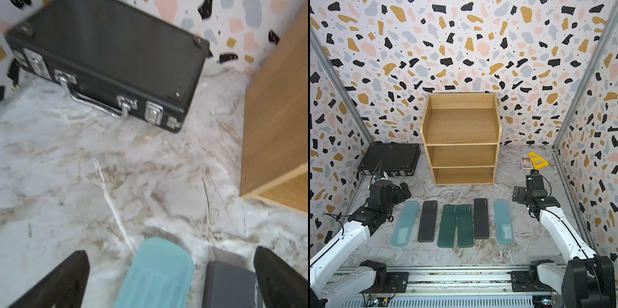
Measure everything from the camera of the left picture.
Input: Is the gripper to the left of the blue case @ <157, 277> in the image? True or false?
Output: False.
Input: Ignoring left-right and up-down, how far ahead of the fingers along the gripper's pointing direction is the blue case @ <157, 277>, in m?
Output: I'd say 0.065 m.
